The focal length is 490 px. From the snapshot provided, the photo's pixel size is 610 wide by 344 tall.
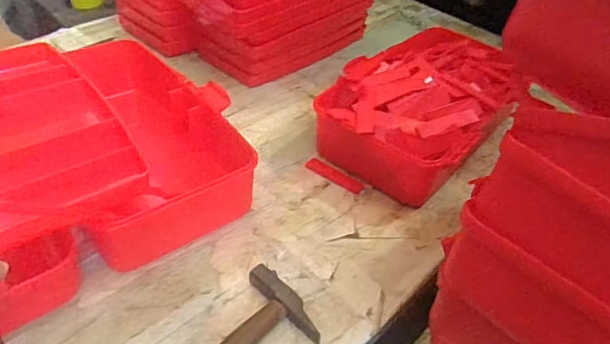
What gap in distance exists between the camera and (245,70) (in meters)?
0.810

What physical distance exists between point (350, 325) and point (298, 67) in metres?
0.529

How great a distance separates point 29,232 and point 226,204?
20.5cm

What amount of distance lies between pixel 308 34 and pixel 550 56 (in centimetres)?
40.8

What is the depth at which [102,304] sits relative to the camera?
51.2cm

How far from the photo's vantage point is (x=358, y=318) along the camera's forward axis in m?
0.511

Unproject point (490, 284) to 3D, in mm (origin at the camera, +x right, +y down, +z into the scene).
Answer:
(134, 81, 343)

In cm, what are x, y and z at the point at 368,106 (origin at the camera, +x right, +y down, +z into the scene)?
(8.5, -8.7, 64.4)

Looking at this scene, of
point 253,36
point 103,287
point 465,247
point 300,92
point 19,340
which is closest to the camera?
point 465,247

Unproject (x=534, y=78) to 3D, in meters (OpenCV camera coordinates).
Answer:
(0.298, -0.121, 0.618)

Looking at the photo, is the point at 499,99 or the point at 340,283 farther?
the point at 499,99

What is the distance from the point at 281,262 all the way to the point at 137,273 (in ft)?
0.512

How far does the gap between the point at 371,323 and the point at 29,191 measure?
1.169 ft

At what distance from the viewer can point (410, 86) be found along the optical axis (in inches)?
26.24

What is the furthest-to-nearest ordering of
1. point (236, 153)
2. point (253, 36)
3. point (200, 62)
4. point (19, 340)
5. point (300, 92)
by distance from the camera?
point (200, 62)
point (300, 92)
point (253, 36)
point (236, 153)
point (19, 340)

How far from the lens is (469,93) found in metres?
0.681

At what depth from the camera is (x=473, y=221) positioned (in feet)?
1.126

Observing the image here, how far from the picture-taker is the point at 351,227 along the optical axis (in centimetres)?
60.5

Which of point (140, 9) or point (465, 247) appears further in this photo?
point (140, 9)

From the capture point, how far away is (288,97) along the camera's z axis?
806mm

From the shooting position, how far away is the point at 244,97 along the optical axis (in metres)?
0.813

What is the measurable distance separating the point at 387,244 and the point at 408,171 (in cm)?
9.5

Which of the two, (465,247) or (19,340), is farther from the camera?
(19,340)
